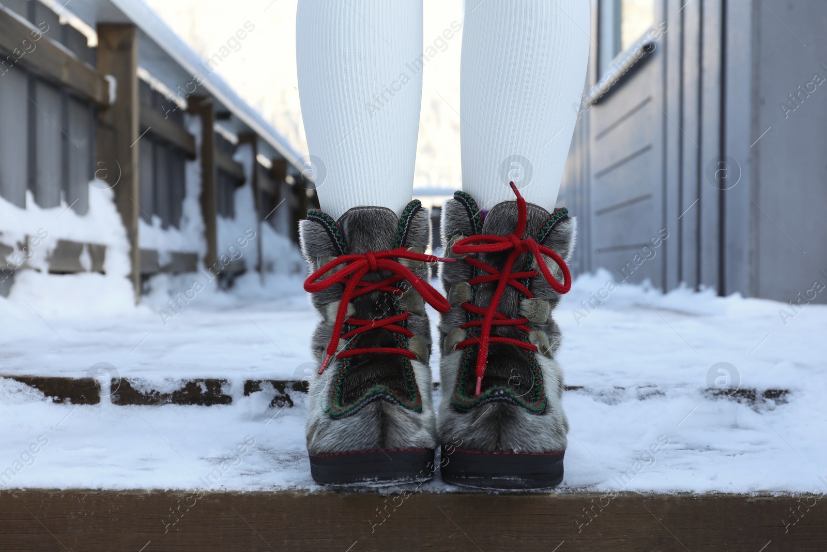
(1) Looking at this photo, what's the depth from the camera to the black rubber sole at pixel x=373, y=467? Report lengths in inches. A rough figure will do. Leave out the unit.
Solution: 21
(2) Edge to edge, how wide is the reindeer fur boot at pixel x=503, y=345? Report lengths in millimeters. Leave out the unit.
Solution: 100
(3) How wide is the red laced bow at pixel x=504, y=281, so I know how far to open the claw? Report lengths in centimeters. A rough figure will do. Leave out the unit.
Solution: 10
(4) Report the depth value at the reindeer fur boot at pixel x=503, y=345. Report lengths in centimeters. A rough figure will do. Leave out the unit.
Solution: 59
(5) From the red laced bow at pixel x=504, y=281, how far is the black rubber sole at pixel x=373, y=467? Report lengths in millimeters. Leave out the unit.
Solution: 190
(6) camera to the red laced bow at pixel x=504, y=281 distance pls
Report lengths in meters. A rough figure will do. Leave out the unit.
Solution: 0.59
